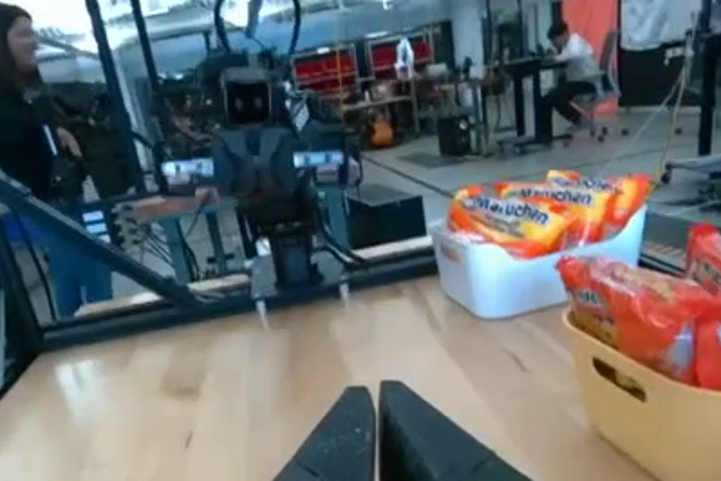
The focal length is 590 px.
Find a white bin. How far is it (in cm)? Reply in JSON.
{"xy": [501, 286], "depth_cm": 57.8}
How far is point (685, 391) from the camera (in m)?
0.29
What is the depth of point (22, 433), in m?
0.55
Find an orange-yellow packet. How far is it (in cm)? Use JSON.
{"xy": [514, 223], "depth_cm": 58.7}
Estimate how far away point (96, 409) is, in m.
0.57
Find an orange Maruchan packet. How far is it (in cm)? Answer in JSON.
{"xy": [649, 313], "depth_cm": 30.2}
